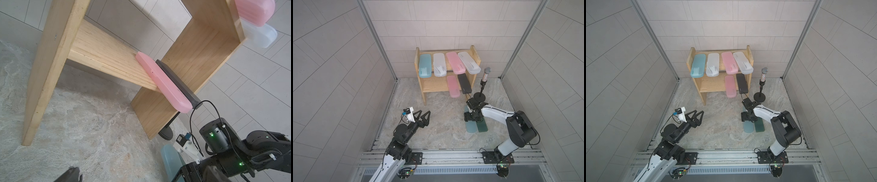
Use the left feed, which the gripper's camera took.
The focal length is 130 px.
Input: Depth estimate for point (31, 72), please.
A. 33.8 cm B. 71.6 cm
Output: A
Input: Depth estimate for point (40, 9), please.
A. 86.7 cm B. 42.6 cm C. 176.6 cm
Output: B
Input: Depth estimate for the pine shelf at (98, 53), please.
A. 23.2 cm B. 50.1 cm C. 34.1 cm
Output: A
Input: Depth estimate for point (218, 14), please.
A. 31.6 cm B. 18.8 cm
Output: A
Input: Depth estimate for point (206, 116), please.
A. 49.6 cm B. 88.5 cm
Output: B
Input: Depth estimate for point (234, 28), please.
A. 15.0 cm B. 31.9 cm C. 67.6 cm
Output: B
